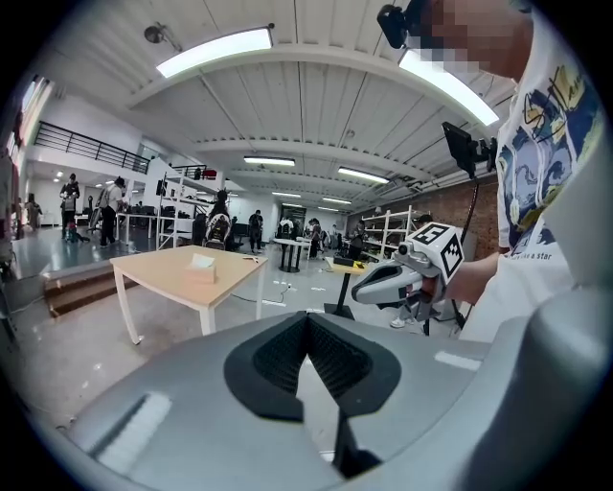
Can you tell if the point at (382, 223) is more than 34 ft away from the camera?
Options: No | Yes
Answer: No
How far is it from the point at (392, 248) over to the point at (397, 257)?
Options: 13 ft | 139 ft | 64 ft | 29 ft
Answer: 13 ft
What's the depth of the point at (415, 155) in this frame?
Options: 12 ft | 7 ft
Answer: 7 ft
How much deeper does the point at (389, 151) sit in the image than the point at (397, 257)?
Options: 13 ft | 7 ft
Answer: 7 ft
